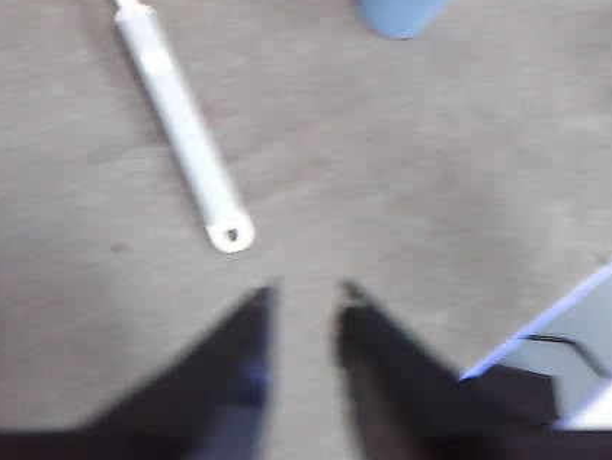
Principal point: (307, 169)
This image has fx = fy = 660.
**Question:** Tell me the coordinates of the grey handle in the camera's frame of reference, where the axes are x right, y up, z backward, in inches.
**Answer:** -1.7, -1.2, -14.3

